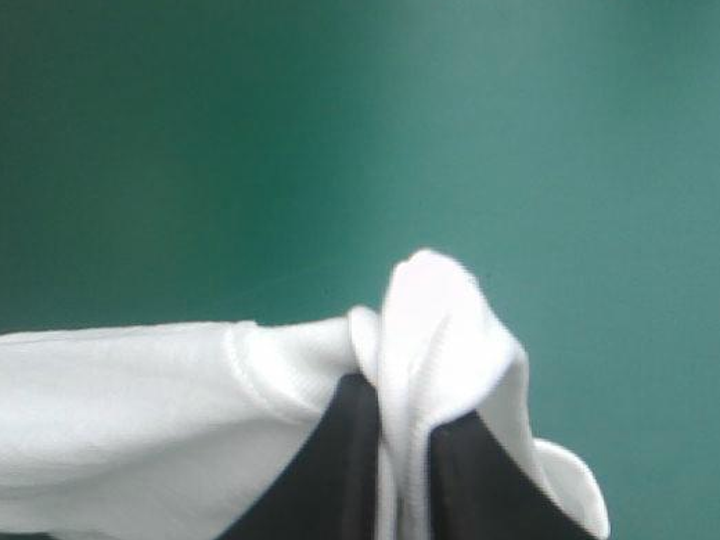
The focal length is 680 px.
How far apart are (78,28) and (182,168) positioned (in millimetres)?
176

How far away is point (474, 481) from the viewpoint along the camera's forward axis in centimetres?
8.4

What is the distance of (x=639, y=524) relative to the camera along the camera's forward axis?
1.108 ft

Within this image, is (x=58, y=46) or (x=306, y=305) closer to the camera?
(x=306, y=305)

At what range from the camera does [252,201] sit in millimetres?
457

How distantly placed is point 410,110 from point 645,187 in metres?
0.161

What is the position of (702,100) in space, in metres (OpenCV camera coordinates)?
(0.218, -0.108, 0.426)

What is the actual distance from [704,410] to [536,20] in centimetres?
28.4

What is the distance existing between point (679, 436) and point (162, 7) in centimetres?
47.8

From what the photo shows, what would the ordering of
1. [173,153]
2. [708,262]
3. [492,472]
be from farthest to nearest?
1. [173,153]
2. [708,262]
3. [492,472]

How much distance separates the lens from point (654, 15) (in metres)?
0.460

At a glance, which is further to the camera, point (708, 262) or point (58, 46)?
point (58, 46)

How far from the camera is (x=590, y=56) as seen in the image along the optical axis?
456mm

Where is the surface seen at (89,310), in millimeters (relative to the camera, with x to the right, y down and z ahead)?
(-172, 26, 446)

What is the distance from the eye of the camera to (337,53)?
0.498 meters

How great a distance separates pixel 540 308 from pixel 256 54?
28.4 cm

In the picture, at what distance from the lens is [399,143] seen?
1.493ft

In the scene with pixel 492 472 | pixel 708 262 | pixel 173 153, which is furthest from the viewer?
pixel 173 153

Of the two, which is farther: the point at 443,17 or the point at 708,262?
the point at 443,17

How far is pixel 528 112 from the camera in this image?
447 millimetres

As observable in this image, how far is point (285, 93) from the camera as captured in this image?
49.0 cm

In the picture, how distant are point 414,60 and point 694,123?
0.623ft

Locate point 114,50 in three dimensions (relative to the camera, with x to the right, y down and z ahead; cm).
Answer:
(-19.1, -17.1, 53.7)
